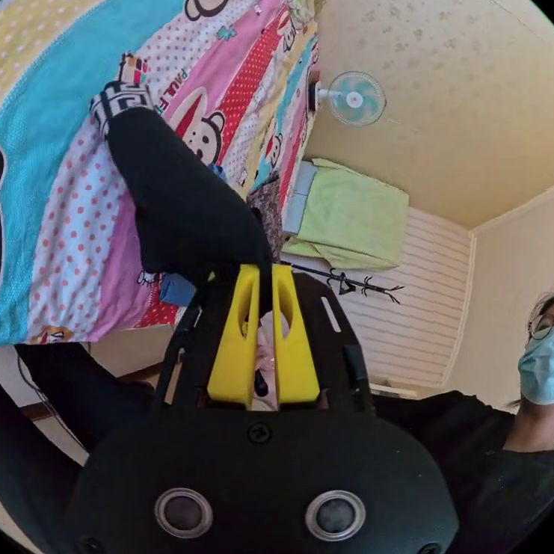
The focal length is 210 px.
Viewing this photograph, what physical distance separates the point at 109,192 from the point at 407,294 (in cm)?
221.0

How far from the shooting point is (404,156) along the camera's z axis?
4.414ft

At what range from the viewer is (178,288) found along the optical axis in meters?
0.341

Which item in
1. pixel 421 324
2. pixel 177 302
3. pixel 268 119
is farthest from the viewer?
pixel 421 324

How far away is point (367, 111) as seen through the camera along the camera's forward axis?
2.706 feet

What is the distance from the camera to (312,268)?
195.3 centimetres

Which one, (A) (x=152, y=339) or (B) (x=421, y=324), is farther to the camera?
(B) (x=421, y=324)

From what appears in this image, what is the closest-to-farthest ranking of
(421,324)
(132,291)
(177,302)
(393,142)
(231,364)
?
(231,364) → (132,291) → (177,302) → (393,142) → (421,324)

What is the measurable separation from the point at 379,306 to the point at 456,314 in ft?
3.272

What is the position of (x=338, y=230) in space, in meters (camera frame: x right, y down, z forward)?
(0.518, -0.386, 1.712)

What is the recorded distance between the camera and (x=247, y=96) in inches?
14.48

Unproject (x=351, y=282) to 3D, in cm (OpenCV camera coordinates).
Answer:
(67.3, 5.7, 183.9)

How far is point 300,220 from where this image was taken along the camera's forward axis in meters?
1.714

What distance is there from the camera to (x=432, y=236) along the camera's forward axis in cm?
185.7

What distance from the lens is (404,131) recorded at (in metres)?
1.109

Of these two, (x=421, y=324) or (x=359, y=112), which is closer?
(x=359, y=112)

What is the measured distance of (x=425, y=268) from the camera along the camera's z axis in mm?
1834

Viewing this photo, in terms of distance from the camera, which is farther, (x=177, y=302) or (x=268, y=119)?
(x=268, y=119)

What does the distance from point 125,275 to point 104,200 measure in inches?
3.90

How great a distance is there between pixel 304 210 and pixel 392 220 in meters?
0.815

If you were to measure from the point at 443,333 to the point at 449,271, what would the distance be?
65.3cm

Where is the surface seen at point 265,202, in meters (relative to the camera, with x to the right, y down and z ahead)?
(-0.035, -0.239, 0.659)

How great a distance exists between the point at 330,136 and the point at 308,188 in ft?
1.559
